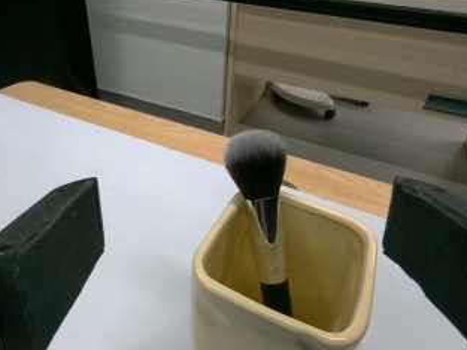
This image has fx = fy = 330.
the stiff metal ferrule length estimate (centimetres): 4.8
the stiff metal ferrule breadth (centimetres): 1.8
